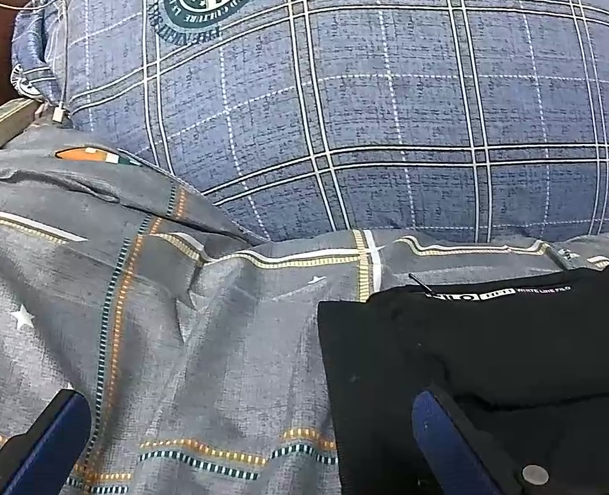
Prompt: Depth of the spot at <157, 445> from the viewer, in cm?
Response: Approximately 18.0 centimetres.

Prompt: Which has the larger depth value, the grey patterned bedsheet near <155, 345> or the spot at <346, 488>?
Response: The grey patterned bedsheet near <155, 345>.

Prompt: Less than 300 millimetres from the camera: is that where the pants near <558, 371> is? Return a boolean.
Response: True

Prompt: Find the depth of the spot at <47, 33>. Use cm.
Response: Approximately 39.2 centimetres.

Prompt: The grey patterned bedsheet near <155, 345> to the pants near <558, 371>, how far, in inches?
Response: Approximately 10.7 inches.

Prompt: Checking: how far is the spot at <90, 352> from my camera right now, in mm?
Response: Approximately 220 millimetres.

